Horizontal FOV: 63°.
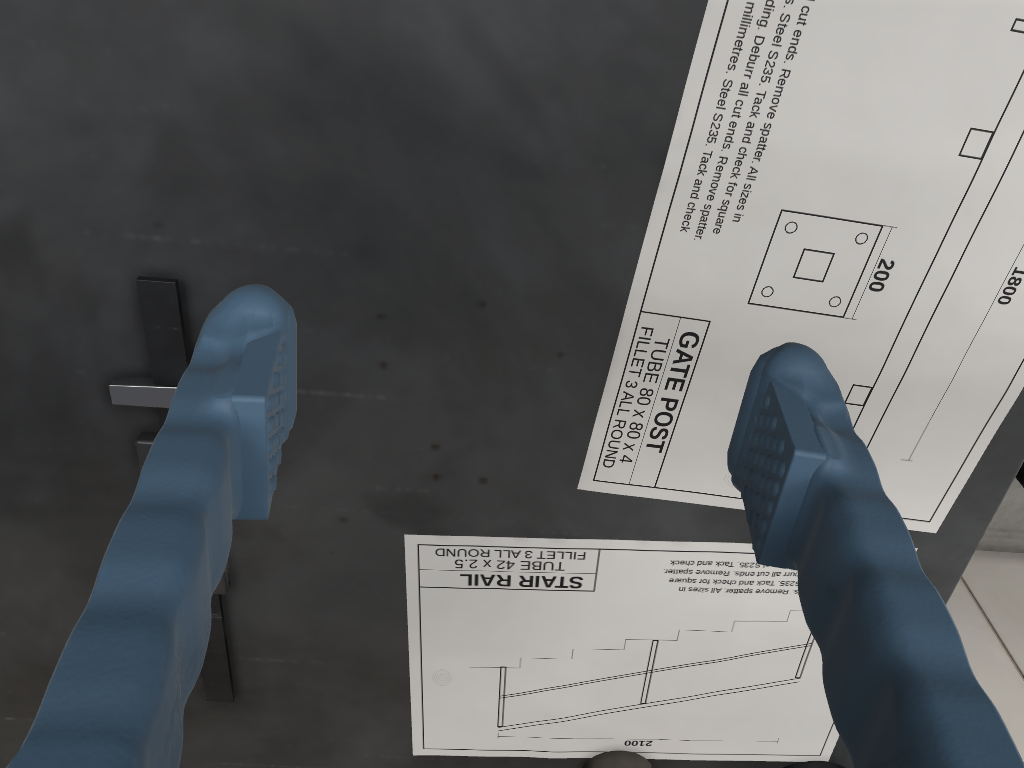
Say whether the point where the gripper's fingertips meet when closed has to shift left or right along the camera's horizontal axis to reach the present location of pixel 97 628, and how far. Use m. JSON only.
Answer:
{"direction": "left", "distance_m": 0.047}

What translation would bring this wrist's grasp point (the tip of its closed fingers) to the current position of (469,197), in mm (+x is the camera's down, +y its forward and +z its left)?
(-83, 190, 21)

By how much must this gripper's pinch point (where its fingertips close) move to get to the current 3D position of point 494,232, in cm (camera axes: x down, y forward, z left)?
(-6.9, 19.9, 1.0)

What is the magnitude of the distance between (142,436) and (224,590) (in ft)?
0.364

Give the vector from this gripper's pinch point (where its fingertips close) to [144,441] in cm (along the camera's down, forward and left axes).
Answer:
(2.9, 24.9, 19.0)

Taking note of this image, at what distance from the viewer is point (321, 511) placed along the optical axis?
0.465 m

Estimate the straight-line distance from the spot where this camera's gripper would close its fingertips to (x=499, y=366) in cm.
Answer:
23.8

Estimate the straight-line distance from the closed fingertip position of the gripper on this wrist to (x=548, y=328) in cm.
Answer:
22.8

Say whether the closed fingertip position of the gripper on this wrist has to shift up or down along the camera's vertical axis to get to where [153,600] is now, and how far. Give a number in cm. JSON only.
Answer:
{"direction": "down", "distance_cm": 2.5}

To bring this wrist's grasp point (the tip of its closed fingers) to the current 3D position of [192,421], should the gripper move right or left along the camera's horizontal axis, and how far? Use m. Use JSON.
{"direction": "left", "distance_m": 0.052}

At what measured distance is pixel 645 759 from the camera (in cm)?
58.9

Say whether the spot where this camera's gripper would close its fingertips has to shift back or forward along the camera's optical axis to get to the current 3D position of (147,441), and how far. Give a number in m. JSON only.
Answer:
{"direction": "forward", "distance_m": 0.250}

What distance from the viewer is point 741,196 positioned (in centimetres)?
36.7

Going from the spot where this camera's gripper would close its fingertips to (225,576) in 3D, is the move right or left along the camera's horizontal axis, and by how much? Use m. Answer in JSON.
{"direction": "left", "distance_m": 0.167}

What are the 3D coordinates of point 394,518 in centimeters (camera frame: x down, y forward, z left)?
(7.6, 46.8, 6.6)

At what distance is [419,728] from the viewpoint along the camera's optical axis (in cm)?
57.2

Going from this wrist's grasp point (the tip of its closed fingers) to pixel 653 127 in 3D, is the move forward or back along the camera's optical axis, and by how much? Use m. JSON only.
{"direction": "forward", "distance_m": 0.174}

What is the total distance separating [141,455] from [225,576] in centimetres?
9.3

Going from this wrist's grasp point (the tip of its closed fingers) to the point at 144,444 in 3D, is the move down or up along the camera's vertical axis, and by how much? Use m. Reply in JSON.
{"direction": "down", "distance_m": 0.030}

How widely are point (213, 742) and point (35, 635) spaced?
0.467 feet
